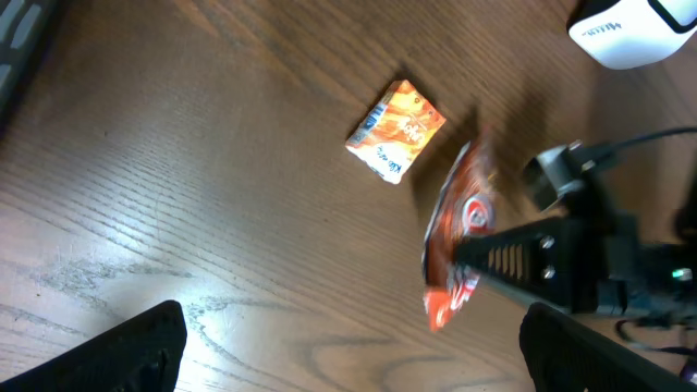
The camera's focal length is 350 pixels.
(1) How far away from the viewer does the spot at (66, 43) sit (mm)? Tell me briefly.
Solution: It's about 235 mm away.
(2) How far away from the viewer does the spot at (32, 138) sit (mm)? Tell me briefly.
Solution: It's about 241 mm away.
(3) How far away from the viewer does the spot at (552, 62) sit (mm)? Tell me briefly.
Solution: It's about 358 mm away.
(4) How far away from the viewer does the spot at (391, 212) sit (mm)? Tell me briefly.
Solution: It's about 341 mm away.
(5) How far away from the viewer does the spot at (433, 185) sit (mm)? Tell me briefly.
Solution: It's about 349 mm away.
